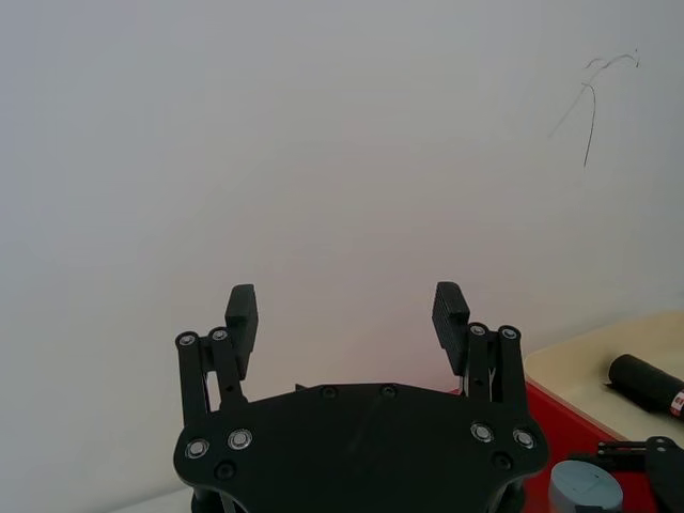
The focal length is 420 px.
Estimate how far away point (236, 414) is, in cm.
11.4
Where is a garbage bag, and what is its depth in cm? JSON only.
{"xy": [650, 383], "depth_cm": 57.4}
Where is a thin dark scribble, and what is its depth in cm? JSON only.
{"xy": [593, 107], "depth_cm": 55.0}
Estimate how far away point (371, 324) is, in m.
0.496
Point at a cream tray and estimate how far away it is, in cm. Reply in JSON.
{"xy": [568, 368], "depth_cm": 59.5}
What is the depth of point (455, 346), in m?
0.158
